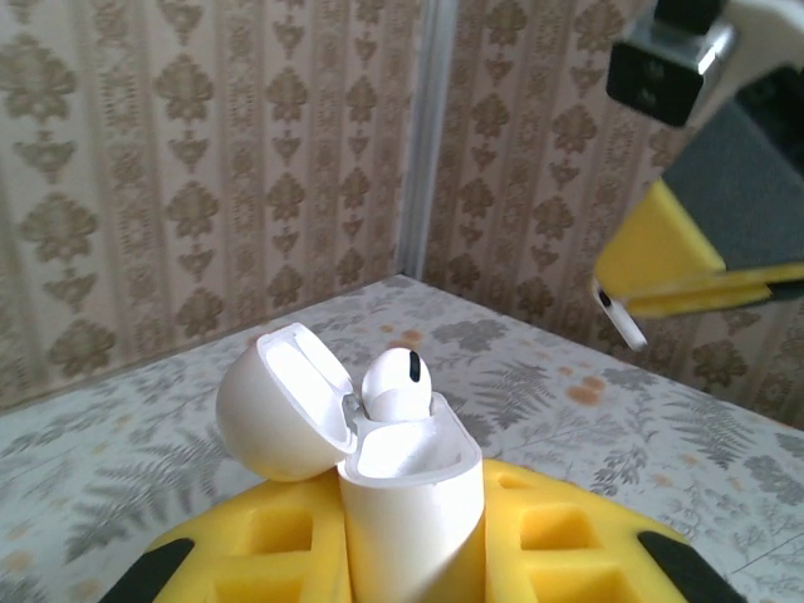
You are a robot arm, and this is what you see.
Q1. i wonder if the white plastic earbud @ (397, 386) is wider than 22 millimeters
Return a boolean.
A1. False

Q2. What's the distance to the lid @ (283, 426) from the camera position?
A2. 62 millimeters.

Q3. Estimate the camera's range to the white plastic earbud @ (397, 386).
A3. 81 millimeters.

